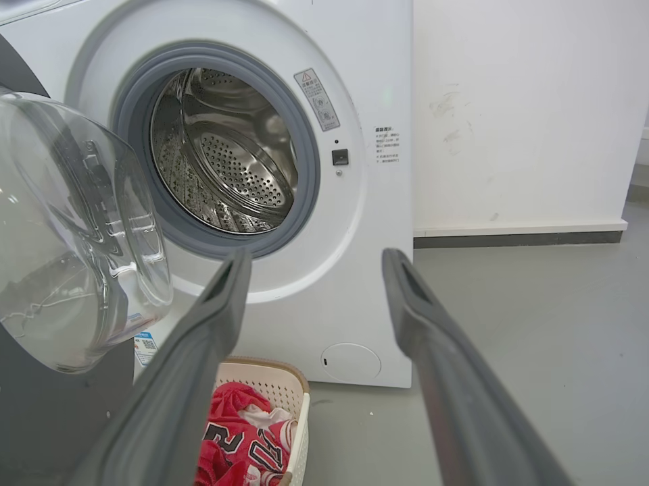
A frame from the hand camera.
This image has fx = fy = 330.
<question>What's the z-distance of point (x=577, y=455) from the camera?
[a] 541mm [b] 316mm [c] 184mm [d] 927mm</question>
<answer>a</answer>
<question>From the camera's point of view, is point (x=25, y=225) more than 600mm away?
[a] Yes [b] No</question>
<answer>b</answer>
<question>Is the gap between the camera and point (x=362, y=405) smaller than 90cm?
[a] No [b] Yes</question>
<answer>b</answer>
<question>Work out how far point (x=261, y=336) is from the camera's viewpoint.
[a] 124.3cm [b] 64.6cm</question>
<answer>b</answer>
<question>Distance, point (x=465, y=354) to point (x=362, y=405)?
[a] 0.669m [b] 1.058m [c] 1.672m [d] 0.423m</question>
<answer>a</answer>
